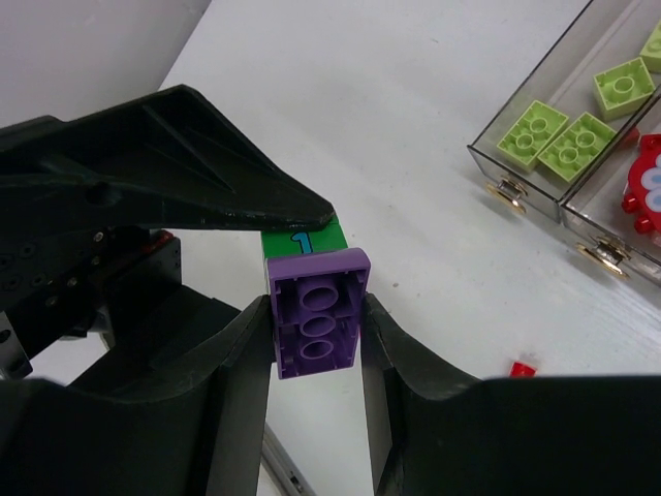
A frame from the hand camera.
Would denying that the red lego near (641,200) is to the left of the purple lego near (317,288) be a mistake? No.
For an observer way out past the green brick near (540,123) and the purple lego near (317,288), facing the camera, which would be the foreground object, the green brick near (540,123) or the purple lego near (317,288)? The green brick.
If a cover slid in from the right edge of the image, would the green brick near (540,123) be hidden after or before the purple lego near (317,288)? Before.
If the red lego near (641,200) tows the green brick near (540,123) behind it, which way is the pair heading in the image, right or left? Right.
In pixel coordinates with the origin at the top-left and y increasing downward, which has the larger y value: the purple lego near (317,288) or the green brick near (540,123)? The purple lego.
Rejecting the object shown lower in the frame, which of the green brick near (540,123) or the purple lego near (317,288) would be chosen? The green brick.
